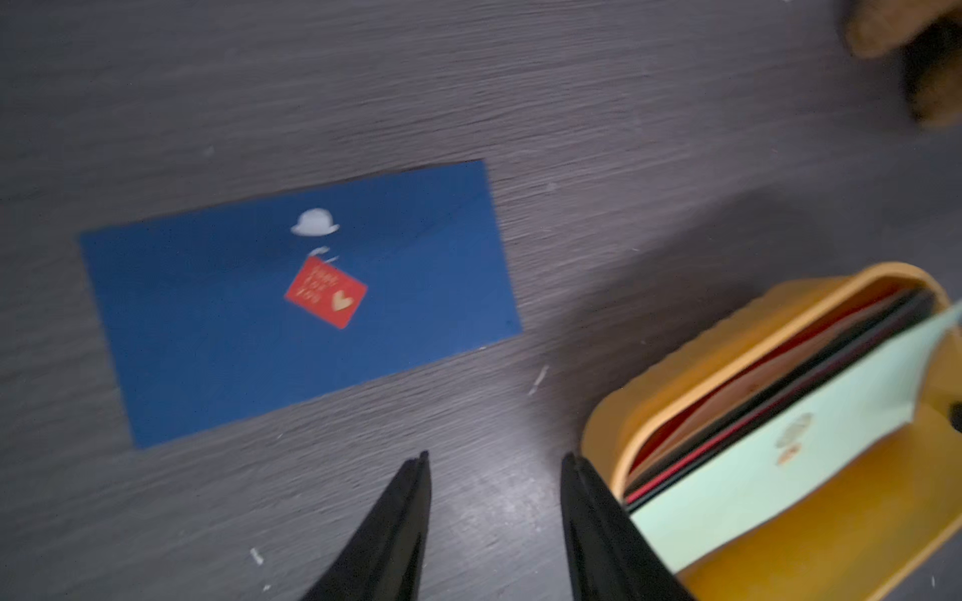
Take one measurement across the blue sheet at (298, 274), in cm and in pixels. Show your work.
Physical span ≈ 11.0 cm
Opposite edges: (279, 195), (328, 391)
Span in the image = √((328 − 279)² + (391 − 195)²) = 202 px
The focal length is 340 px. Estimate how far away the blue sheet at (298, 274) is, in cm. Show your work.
Distance = focal length × physical span / span in the image = 340 × 11.0 / 202 = 18.5 cm
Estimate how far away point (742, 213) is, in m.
0.260
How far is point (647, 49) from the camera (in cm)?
24.5
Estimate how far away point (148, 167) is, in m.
0.181
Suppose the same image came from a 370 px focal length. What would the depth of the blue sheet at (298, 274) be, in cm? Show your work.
Distance = focal length × physical span / span in the image = 370 × 11.0 / 202 = 20.1 cm
